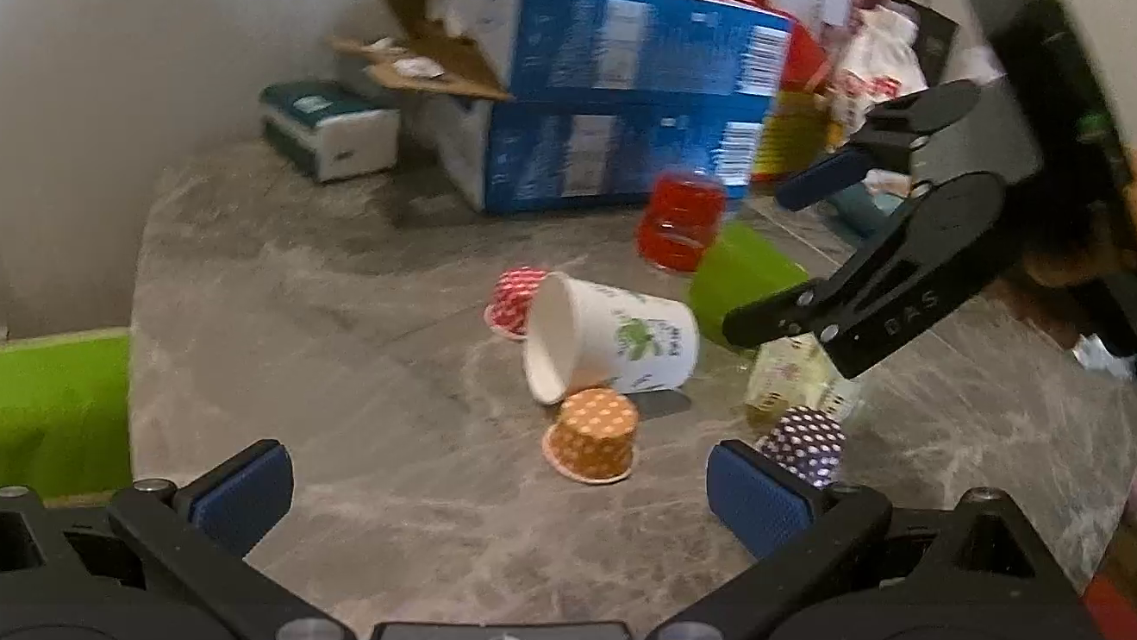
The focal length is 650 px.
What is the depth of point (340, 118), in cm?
55.3
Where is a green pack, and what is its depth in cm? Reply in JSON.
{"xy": [16, 412], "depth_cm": 30.7}
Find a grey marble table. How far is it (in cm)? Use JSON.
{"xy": [327, 309], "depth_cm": 41.1}
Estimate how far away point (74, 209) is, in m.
0.601
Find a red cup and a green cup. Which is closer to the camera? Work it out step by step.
Red cup: at (680, 222), depth ≈ 47.8 cm
Green cup: at (745, 283), depth ≈ 39.0 cm
Compare the depths: 39.0 < 47.8
Closer to the camera: green cup
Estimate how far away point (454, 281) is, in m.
0.455
